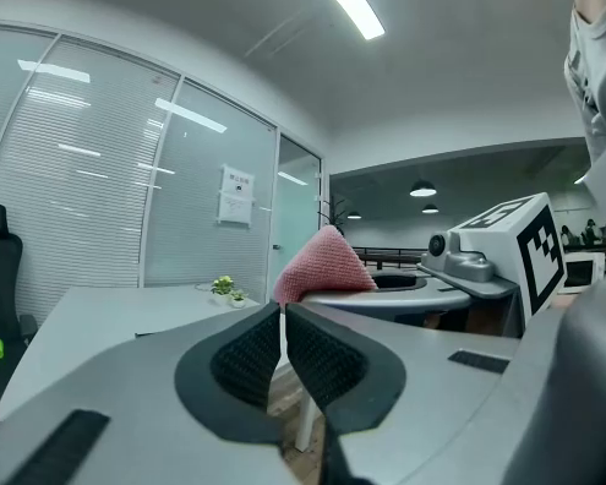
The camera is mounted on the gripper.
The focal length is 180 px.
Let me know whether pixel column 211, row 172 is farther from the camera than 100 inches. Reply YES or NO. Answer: NO
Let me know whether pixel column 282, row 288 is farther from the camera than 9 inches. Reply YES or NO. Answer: NO
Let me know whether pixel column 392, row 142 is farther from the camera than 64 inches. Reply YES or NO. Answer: YES
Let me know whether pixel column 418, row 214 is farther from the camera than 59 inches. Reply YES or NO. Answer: YES
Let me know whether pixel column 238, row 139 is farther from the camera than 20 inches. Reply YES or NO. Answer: YES
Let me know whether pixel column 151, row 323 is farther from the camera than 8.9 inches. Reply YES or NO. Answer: YES
